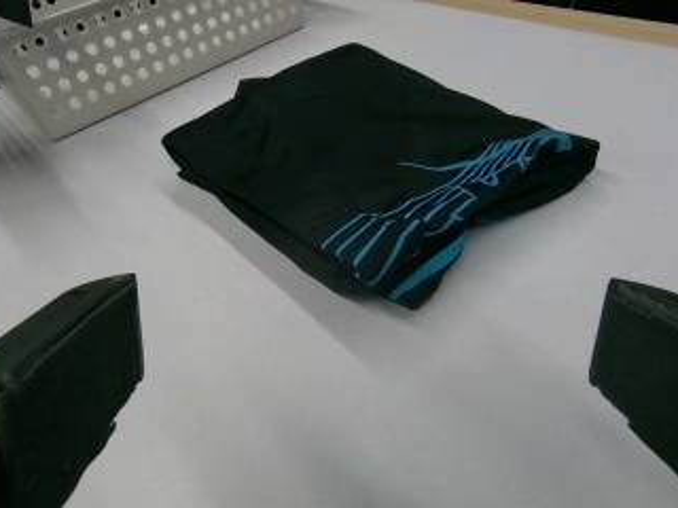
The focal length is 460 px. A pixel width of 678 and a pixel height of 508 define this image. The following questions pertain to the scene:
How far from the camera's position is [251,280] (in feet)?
0.747

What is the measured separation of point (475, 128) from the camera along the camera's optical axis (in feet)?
0.861

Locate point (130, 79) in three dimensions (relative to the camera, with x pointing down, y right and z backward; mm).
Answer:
(-145, -172, -371)

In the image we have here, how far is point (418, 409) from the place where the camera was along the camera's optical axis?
17.0 cm

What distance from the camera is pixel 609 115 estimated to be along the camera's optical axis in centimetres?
28.9

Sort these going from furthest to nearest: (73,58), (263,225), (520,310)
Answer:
(73,58)
(263,225)
(520,310)

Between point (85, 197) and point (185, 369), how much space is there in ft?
0.556

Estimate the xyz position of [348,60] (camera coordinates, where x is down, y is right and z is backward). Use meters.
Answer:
(-0.136, 0.007, -0.323)

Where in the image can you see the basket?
[134, 51]

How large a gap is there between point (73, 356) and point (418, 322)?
15.2 centimetres

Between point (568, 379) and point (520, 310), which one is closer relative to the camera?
point (568, 379)

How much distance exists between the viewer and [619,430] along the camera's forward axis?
15.7cm

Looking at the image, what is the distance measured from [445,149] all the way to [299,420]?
0.529 ft

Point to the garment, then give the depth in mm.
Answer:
[380,174], 242 mm

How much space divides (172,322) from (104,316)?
14.8 cm

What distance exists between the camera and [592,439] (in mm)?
156

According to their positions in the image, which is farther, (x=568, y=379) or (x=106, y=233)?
(x=106, y=233)

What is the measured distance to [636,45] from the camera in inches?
13.75

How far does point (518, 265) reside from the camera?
0.213 metres
